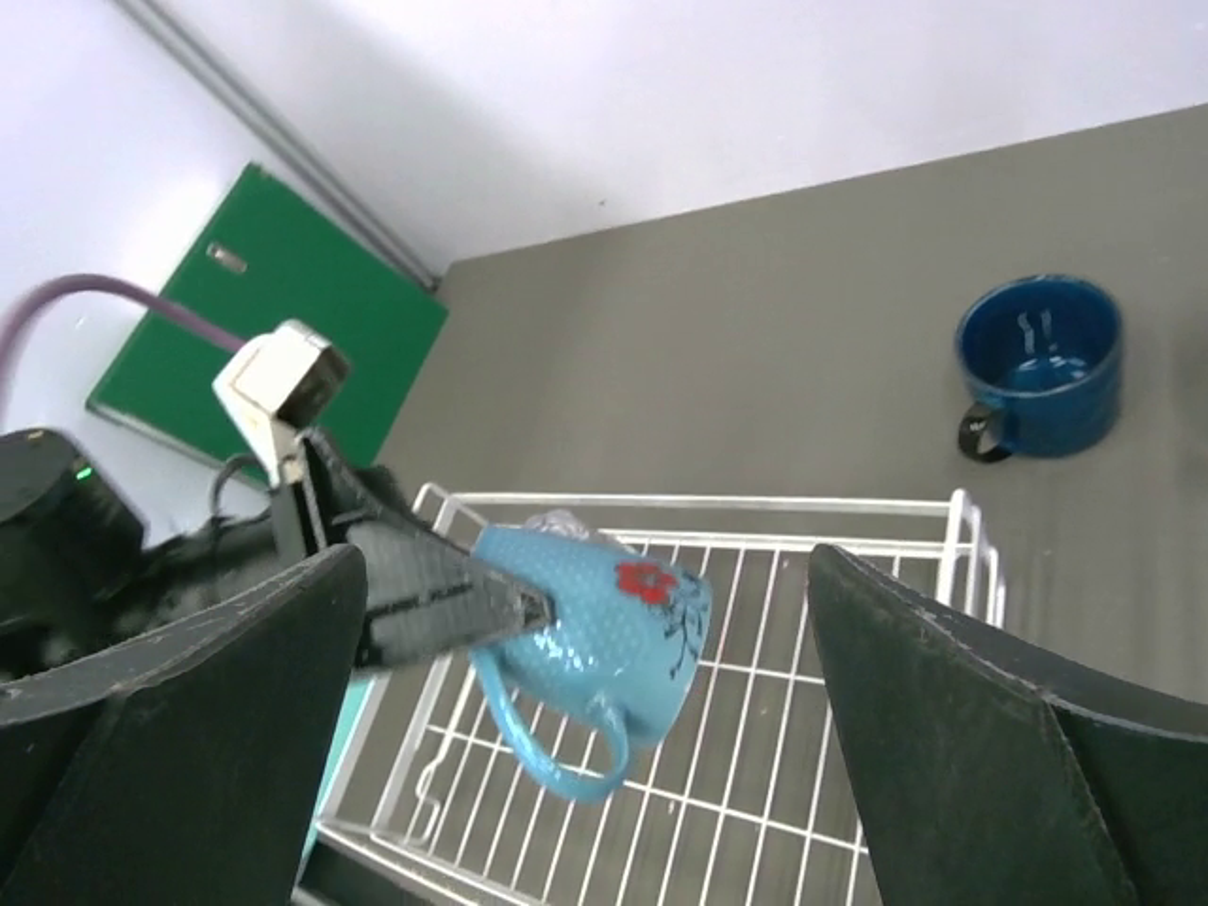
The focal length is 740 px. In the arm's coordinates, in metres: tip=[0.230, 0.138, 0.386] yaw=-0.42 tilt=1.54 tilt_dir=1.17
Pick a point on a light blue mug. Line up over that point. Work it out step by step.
Light blue mug: pixel (614, 661)
Where the gripper would land: (939, 856)
Gap right in the image: about -0.072 m
Gap up in the image: about 0.043 m
Image right, in the arm's axes = (cos(yaw), sin(yaw)) = (cos(-0.42), sin(-0.42)) = (0.913, -0.408)
Image up, in the arm's axes = (-sin(yaw), cos(yaw)) = (0.408, 0.913)
Move = gap right * image right + gap up * image up = -0.072 * (0.913, -0.408) + 0.043 * (0.408, 0.913) = (-0.048, 0.069) m
Target = tip + move = (0.230, 0.138) + (-0.048, 0.069) = (0.182, 0.207) m
Distance to move = sqrt((-0.048)^2 + 0.069^2) = 0.084 m
Lined up to begin with (within 0.02 m)? 0.084 >= 0.02, so no
